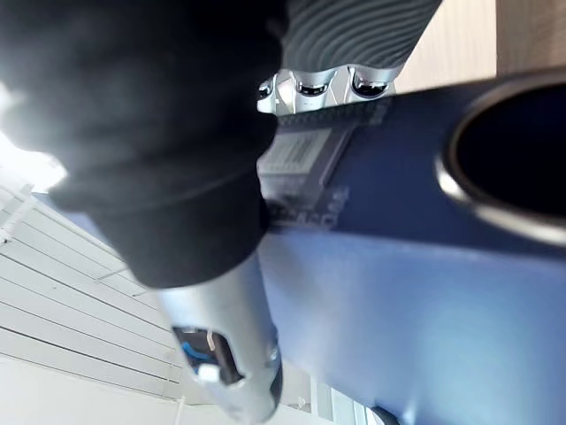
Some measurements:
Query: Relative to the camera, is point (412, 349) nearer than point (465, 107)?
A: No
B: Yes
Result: A: No
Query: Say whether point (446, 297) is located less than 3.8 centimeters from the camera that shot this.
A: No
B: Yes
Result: A: No
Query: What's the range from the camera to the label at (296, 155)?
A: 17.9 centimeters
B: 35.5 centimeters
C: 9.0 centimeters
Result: C: 9.0 centimeters
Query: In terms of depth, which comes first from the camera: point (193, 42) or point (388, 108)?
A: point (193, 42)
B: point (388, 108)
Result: A: point (193, 42)
